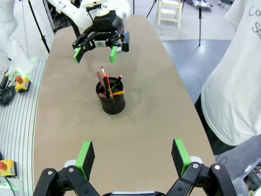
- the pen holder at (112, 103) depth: 44.5 centimetres
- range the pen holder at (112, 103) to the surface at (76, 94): 19.3 centimetres
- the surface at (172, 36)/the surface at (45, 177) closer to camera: the surface at (45, 177)
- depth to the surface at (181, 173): 10.0 centimetres
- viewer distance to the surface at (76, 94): 55.2 centimetres
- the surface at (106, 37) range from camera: 36.2 centimetres
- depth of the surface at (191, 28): 249.8 centimetres
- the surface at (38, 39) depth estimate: 153.6 centimetres
